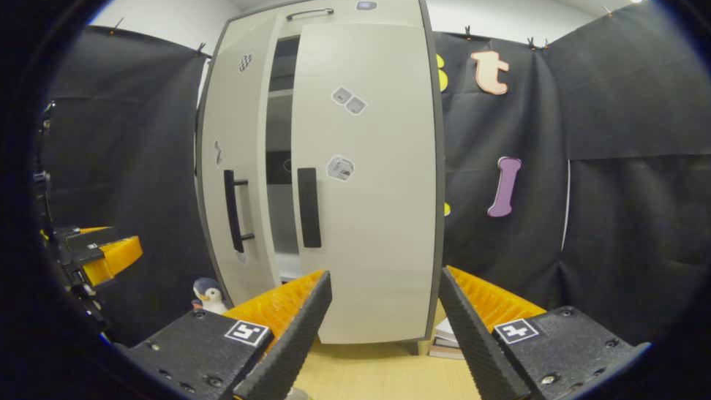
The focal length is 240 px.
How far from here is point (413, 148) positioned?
1.267 ft

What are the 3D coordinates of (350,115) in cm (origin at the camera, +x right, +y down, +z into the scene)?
(-1.2, -16.7, 38.7)

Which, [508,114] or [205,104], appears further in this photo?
[508,114]

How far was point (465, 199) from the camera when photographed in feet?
3.002

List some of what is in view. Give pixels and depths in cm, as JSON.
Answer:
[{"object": "penguin toy", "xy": [208, 295], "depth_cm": 55.8}]

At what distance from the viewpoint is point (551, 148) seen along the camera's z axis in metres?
0.774

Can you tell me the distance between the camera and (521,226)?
0.873 m

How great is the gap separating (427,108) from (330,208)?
267 millimetres

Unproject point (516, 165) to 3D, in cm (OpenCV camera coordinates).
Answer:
(70.3, -16.0, 84.2)

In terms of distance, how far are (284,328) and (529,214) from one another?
1127mm

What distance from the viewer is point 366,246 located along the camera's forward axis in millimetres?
429

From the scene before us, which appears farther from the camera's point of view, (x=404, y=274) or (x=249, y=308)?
(x=404, y=274)

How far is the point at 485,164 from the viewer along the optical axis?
2.873ft

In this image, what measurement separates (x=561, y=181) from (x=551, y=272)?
1.779 feet

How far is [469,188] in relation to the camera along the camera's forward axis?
905 mm

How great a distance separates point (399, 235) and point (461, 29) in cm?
118.3

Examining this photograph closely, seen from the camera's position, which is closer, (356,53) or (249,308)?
(249,308)

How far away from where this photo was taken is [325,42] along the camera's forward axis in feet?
1.199
